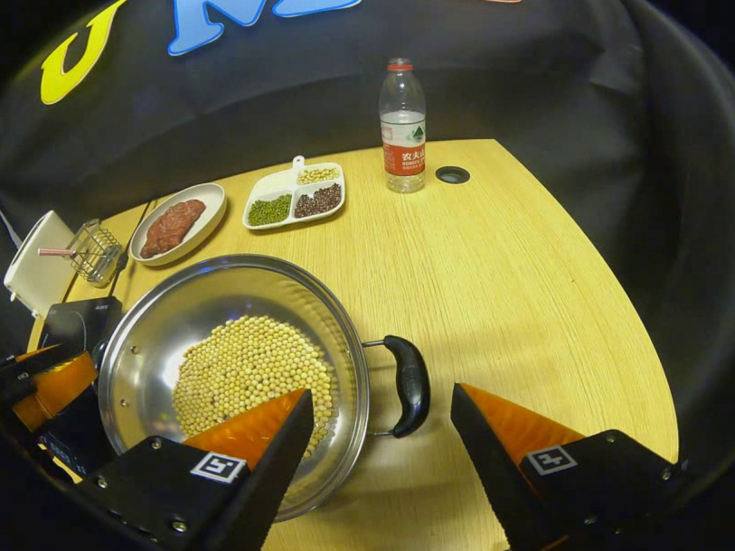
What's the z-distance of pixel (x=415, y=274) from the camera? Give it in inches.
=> 12.0 in
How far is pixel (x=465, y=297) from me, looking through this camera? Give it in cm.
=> 27.7 cm
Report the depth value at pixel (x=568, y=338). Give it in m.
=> 0.226 m
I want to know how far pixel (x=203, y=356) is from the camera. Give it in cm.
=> 26.6 cm
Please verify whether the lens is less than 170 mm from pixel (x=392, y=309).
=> nope
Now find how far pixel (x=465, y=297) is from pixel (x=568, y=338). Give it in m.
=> 0.118 m
